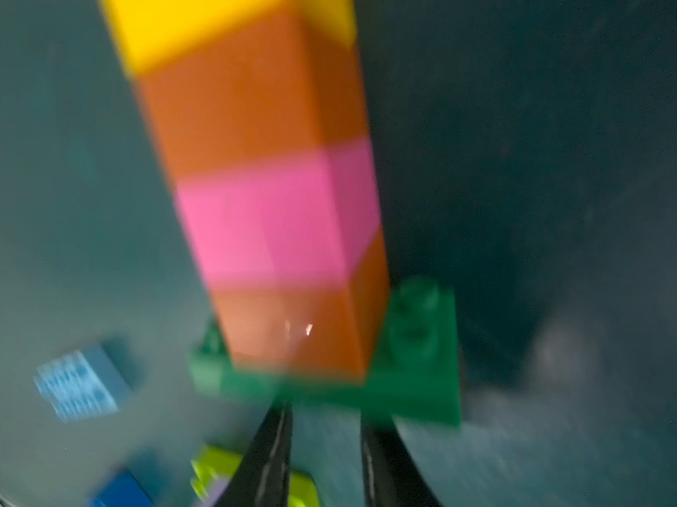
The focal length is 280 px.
depth reading for point (206, 438) = 14.8 centimetres
depth reading for point (112, 253) = 12.0 centimetres
depth reading for point (603, 375) = 7.3 centimetres
depth reading for point (122, 118) = 9.2 centimetres
depth reading for point (222, 418) = 13.5 centimetres
depth reading for point (118, 394) = 14.9 centimetres
point (464, 468) z-depth = 9.9 centimetres
